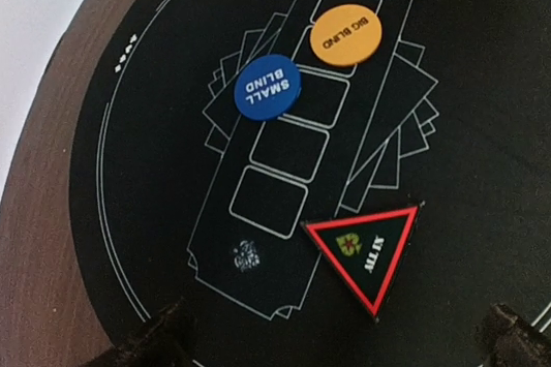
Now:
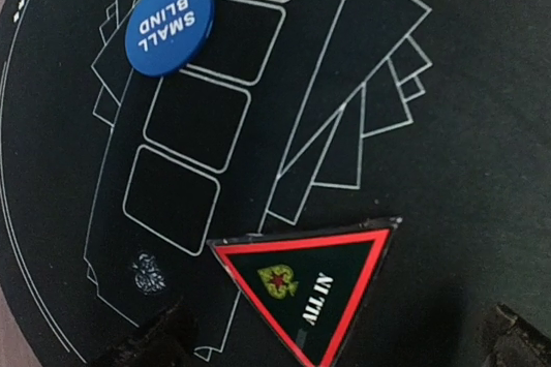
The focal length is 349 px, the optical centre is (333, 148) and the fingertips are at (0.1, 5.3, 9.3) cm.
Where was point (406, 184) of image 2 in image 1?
[426, 184]
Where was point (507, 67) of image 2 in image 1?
[485, 113]
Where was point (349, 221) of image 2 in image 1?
[392, 208]
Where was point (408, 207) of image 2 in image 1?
[428, 197]
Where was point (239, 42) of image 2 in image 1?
[320, 101]
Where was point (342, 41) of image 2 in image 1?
[386, 101]
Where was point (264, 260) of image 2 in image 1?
[339, 231]
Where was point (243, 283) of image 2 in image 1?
[325, 248]
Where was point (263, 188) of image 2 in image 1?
[337, 190]
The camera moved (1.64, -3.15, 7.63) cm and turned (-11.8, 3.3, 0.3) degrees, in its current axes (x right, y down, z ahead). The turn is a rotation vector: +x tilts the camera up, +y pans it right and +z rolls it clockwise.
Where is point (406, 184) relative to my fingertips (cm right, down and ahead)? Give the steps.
In image 1: (426, 184)
Lens distortion: small
Without the rotation = (426, 184) rotated by (11.8, -3.3, -0.3) degrees = (405, 111)
Shift in y = 111 - 184 = -73 px
Pixels from centre = 111 - 148 = -37 px
Depth = (focal length × move down - pixels from centre × move ahead) / shift = (349 × (-3.15) - (-37) × 7.63) / (-73) = (-1099.35 - (-282.31)) / (-73) = -817.04 / (-73) = 11.2 cm
Right of the camera = (x - centre x) × depth / focal length = (406 - 333) × 11.2 / 349 = 2.3 cm
Down from the camera = (y - centre y) × depth / focal length = (184 - 148) × 11.2 / 349 = 1.2 cm
Offset = (right, down, depth) - fingertips = (2.3, 1.2, 11.2) - (0.1, 5.3, 9.3) = (2.2, -4.1, 1.9) cm
Between the fingers? no
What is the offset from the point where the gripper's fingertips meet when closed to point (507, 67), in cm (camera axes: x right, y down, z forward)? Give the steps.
In image 1: (485, 113)
Lens distortion: large, but it mostly cancels out here
Without the rotation = (485, 113) rotated by (11.8, -3.3, -0.3) degrees = (467, 39)
Shift in x = 467 - 507 = -40 px
Pixels from centre = 467 - 333 = 134 px
Depth = (focal length × move right - pixels from centre × move ahead) / shift = (349 × 1.64 - 134 × 7.63) / (-40) = (572.36 - 1022.42) / (-40) = -450.06 / (-40) = 11.3 cm
Right of the camera ≈ 6.3 cm
Down from the camera ≈ -2.9 cm
Offset = (right, down, depth) - fingertips = (6.3, -2.9, 11.3) - (0.1, 5.3, 9.3) = (6.2, -8.2, 2.0) cm
Between the fingers? no
